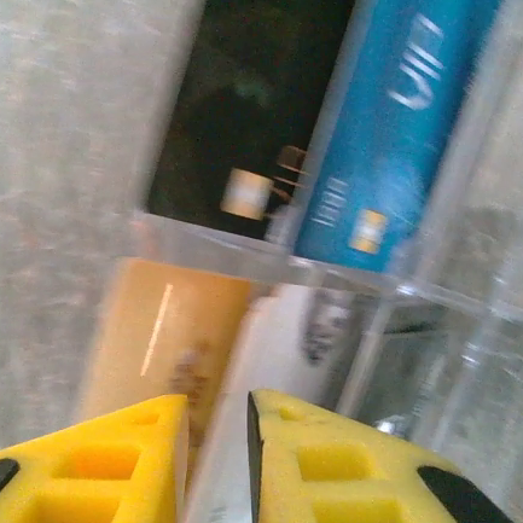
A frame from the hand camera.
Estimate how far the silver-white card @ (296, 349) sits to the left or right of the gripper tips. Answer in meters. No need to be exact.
It's 0.02 meters to the right.
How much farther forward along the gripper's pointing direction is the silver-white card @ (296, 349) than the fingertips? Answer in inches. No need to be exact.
About 1 inch.
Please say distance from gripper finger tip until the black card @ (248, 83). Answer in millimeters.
73 millimeters from the fingertips.
